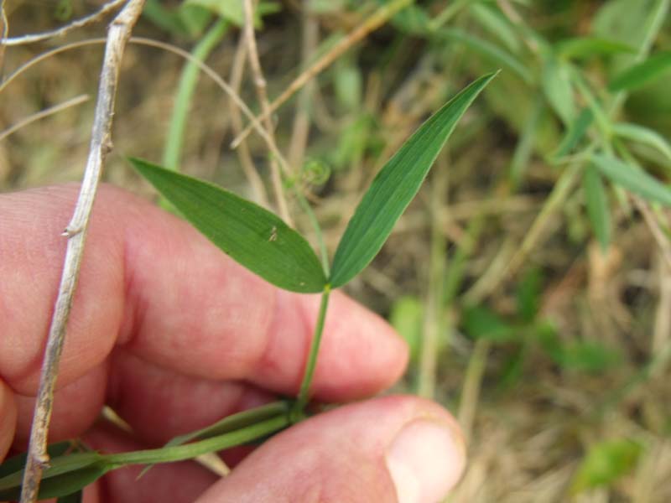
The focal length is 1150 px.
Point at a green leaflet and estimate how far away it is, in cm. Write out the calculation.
Location: (397, 188)
Opposite edges: (330, 282), (489, 74)
Size in pixels = √((489 - 330)² + (282 - 74)²) = 262 px
Real size ≈ 4.8 cm
Distance = focal length × real size / size in pixels = 1150 × 4.8 / 262 = 21.1 cm
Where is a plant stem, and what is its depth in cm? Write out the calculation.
Location: (200, 446)
Opposite edges: (104, 461), (288, 424)
Size in pixels = √((288 - 104)² + (461 - 424)²) = 188 px
Real size ≈ 3.7 cm
Distance = focal length × real size / size in pixels = 1150 × 3.7 / 188 = 22.6 cm
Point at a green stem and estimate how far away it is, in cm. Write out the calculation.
Location: (188, 93)
Opposite edges: (164, 165), (220, 19)
Size in pixels = √((220 - 164)² + (165 - 19)²) = 156 px
Real size ≈ 3.9 cm
Distance = focal length × real size / size in pixels = 1150 × 3.9 / 156 = 28.8 cm
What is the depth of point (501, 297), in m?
0.36
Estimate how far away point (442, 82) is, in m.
0.35
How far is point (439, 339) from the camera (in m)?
0.35
